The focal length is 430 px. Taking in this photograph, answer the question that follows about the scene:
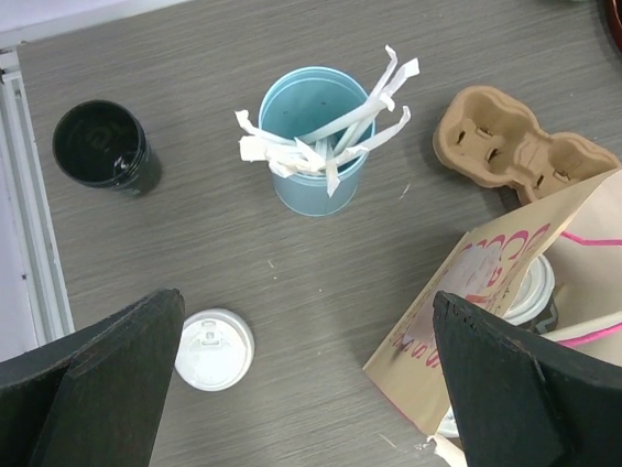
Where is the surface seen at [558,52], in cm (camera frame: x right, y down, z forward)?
(32.6, -23.8, 56.5)

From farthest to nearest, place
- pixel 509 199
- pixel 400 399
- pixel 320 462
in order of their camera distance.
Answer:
pixel 509 199, pixel 320 462, pixel 400 399

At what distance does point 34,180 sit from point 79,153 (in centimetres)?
13.3

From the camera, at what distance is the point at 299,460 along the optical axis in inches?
18.90

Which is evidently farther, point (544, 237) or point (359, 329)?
point (359, 329)

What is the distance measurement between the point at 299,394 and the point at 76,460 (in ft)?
1.43

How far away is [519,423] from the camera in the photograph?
3.45 inches

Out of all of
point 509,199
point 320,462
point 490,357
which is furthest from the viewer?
point 509,199

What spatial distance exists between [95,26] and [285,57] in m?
0.26

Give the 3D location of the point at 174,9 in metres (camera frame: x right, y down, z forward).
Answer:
(-0.181, -0.297, 0.579)

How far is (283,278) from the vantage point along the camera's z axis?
516 millimetres

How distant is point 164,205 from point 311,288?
20.5cm

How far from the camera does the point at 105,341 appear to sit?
0.10 metres

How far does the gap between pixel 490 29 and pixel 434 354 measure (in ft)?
1.53

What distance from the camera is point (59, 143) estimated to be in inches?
17.34

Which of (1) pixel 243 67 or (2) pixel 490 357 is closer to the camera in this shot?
(2) pixel 490 357

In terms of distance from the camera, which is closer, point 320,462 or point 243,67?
point 320,462

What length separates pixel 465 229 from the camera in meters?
0.53

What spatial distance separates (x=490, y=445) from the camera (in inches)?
3.98

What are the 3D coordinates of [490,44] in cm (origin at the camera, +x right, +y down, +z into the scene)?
(23.6, -24.8, 56.7)

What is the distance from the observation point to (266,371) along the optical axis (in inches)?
19.58

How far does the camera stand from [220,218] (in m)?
0.53

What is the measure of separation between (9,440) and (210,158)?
0.50 metres
